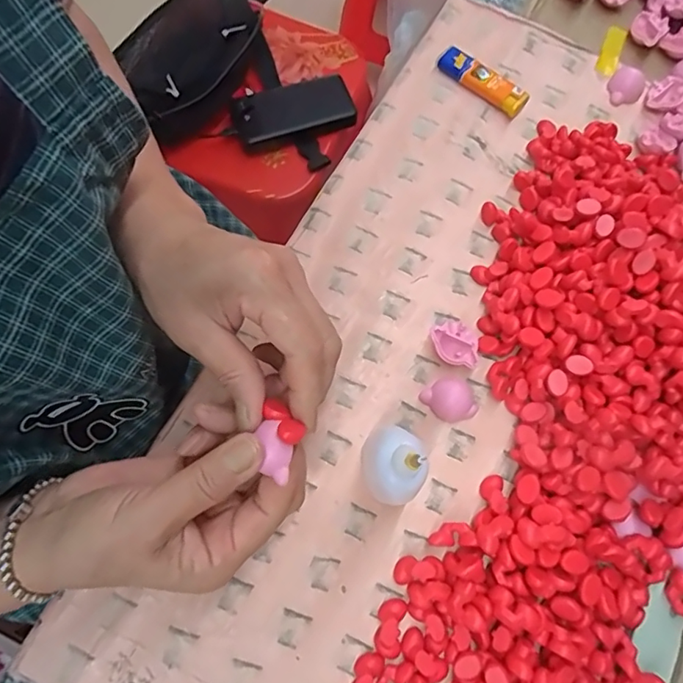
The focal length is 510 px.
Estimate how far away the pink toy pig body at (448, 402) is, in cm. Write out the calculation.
Edge pixels: (434, 381), (470, 417)
Actual size ≈ 3.4 cm
Size in pixels = √((470 - 434)² + (417 - 381)²) = 51 px
Distance = focal length × actual size / size in pixels = 510 × 3.4 / 51 = 34.0 cm
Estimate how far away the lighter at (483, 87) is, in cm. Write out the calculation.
Edge pixels: (442, 53), (522, 107)
Actual size ≈ 7.8 cm
Size in pixels = √((522 - 442)² + (107 - 53)²) = 97 px
Distance = focal length × actual size / size in pixels = 510 × 7.8 / 97 = 41.0 cm
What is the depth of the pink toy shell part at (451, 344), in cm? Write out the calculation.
Edge pixels: (454, 320), (454, 365)
Actual size ≈ 3.1 cm
Size in pixels = 365 - 320 = 45 px
Distance = focal length × actual size / size in pixels = 510 × 3.1 / 45 = 35.1 cm
